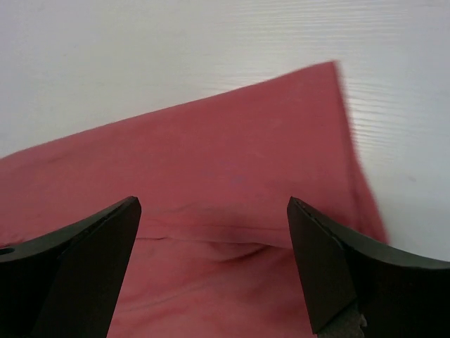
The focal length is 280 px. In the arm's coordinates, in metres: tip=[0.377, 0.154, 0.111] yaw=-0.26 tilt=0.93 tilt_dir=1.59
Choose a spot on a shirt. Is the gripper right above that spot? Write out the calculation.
Shirt: at (232, 182)
Going straight down, the gripper lands at: (255, 191)
Offset right in the image ≈ -0.021 m
Offset up in the image ≈ 0.008 m
Image right, in the arm's axes = (cos(yaw), sin(yaw)) = (cos(-0.26), sin(-0.26)) = (0.966, -0.257)
Image up, in the arm's axes = (-sin(yaw), cos(yaw)) = (0.257, 0.966)
Move = offset right × image right + offset up × image up = -0.021 × (0.966, -0.257) + 0.008 × (0.257, 0.966) = (-0.018, 0.013) m
New position = tip + move = (0.377, 0.154) + (-0.018, 0.013) = (0.359, 0.167) m
Length of the move = √((-0.018)² + 0.013²) = 0.022 m
Lined up (within 0.02 m)? 0.022 ≥ 0.02, so no
